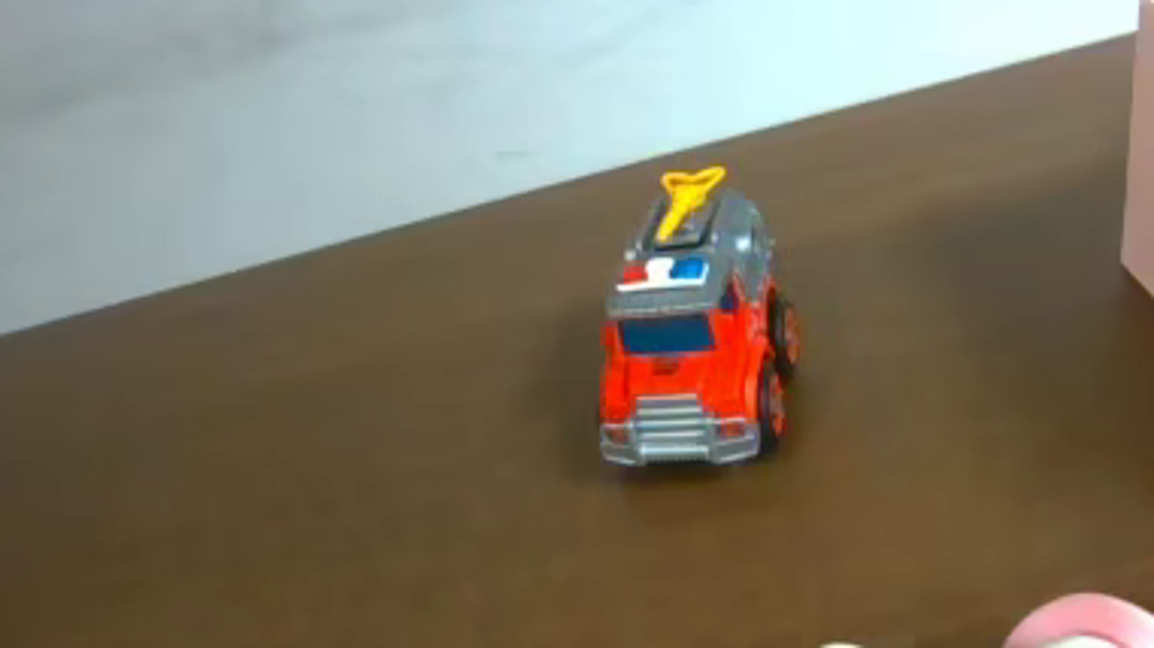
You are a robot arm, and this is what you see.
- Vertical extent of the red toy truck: 8 cm
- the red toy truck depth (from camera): 32 cm
